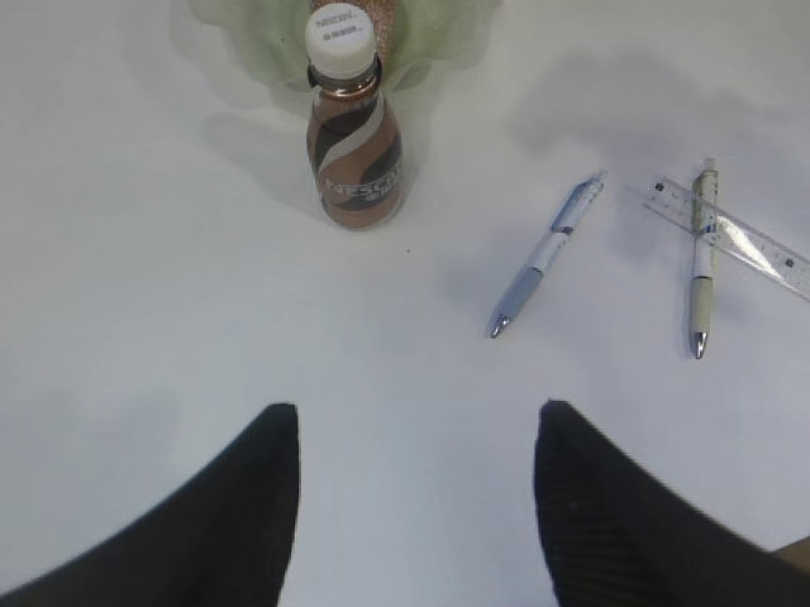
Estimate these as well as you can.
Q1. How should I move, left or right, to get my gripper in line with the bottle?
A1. left

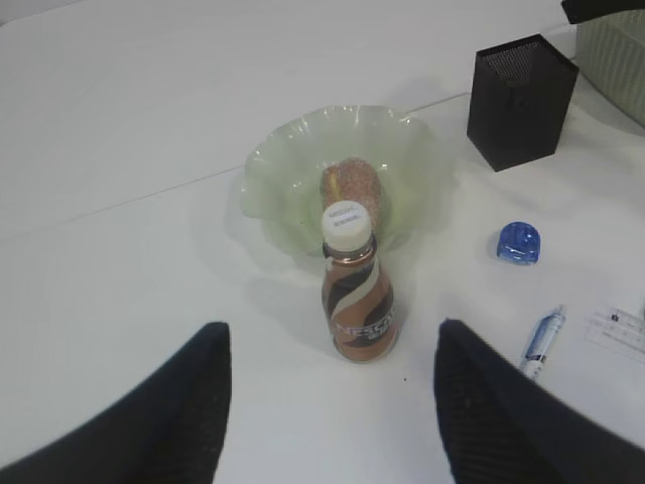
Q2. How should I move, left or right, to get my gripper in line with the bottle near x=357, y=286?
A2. right

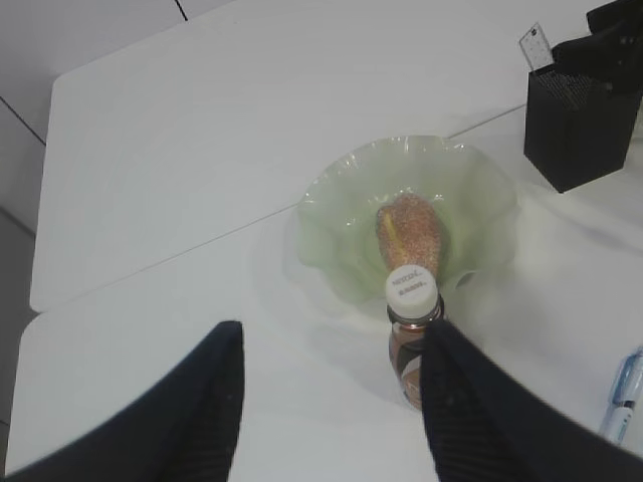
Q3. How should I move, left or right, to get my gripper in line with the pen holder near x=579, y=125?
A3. right

